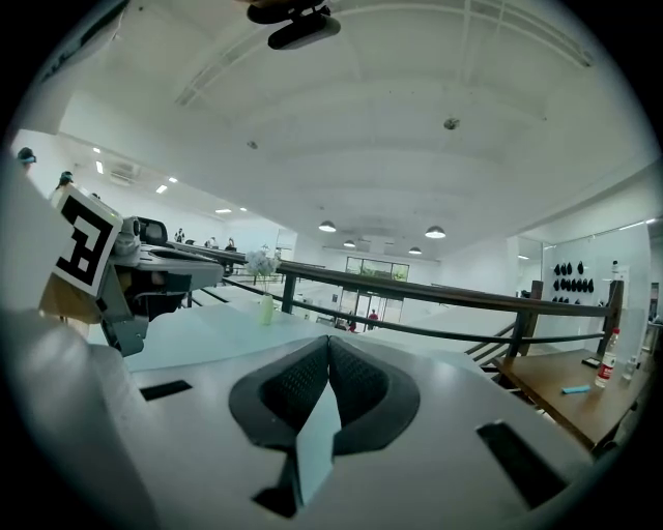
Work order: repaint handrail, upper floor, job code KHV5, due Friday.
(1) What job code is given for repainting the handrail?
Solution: KHV5
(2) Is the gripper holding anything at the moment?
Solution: No, the gripper doesn't appear to be holding anything.
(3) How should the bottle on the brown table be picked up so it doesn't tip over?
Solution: Grip it gently around the middle, keeping it upright.
(4) How far is the railing at pixel (435,299) from where the picture was taken? Reply in plain English.
Solution: Maybe 0.65 meters.
(5) Checking: how far is the spot at (275,344) from the spot at (384,193)? Reply in plain English.
Solution: Looks like 4.45 meters.
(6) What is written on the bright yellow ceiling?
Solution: The ceiling is white, not yellow, and no writing can be seen on it.
